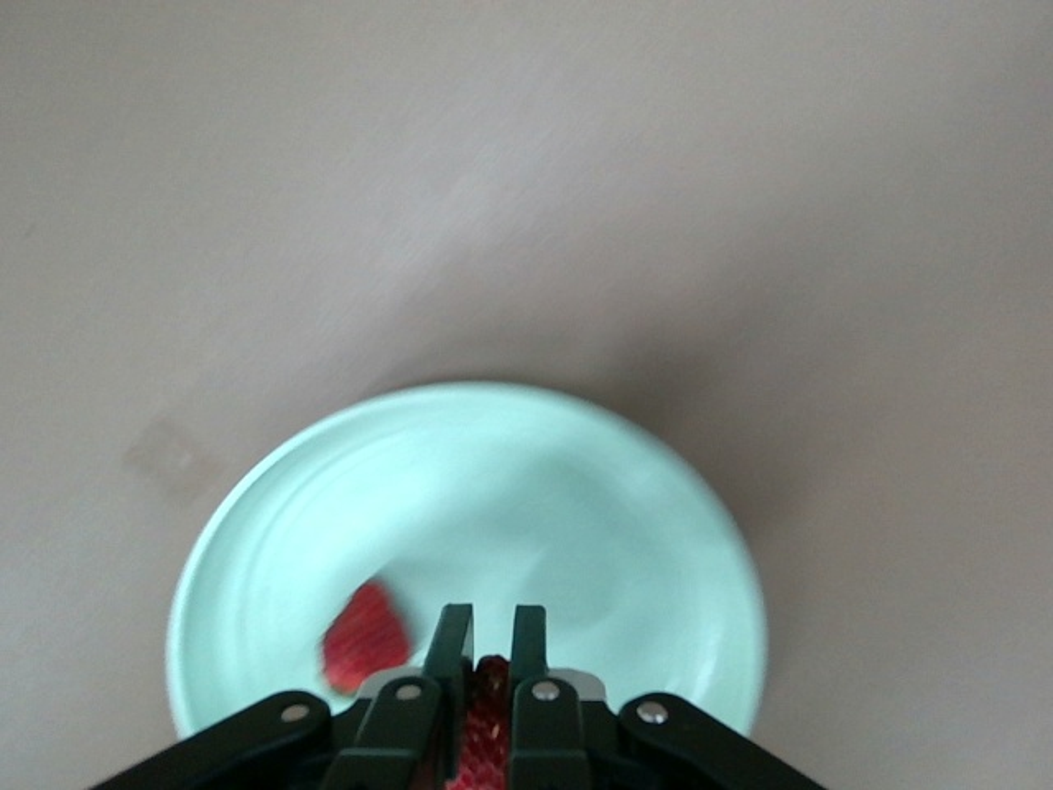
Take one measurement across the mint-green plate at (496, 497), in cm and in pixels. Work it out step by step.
Physical size ≈ 17.9 cm
Edge pixels: (189, 561), (748, 556)
Size in pixels = sqrt((748 - 189)^2 + (561 - 556)^2) = 559 px
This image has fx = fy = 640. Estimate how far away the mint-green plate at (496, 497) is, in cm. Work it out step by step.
Distance = focal length * physical size / size in pixels = 640 * 17.9 / 559 = 20.5 cm
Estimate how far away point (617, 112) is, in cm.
20.6
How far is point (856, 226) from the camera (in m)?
0.22
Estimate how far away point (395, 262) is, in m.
0.21
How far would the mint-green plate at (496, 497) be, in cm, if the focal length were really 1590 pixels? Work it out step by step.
Distance = focal length * physical size / size in pixels = 1590 * 17.9 / 559 = 50.9 cm
